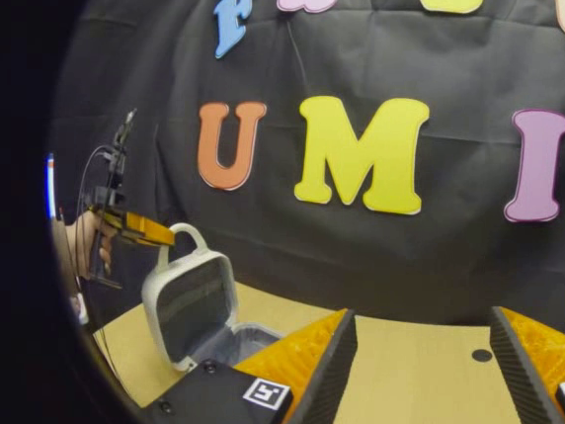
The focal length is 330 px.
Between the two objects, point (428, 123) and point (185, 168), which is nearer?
point (428, 123)

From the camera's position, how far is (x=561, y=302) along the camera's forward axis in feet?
2.015

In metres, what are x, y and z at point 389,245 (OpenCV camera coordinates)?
(0.280, 0.101, 0.818)

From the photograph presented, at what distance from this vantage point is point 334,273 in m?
0.922

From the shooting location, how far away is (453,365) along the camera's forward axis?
0.632 metres

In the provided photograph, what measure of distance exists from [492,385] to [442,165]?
63.1 cm

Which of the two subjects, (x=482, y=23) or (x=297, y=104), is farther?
(x=297, y=104)

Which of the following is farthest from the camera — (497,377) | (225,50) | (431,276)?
(225,50)

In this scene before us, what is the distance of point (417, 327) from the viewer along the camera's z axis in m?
0.826

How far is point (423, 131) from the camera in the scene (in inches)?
28.60

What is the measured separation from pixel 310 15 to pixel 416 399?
1.197 metres

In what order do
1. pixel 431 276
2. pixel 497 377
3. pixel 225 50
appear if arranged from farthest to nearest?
pixel 225 50, pixel 431 276, pixel 497 377

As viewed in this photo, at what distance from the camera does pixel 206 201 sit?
1158mm

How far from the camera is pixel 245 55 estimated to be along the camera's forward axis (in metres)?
1.006

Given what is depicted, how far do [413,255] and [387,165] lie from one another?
27.8cm

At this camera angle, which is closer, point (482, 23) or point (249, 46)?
point (482, 23)

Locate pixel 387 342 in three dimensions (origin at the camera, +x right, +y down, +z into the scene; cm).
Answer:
(25.2, 40.1, 77.7)

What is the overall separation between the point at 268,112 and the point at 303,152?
0.204 meters

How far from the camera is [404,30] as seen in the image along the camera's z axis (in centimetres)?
71.5

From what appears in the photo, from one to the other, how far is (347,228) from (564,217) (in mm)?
594

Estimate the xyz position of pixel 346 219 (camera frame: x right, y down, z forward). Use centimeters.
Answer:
(17.2, 2.3, 86.6)

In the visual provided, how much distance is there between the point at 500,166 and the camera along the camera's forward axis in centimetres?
63.9

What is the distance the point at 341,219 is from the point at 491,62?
626 mm
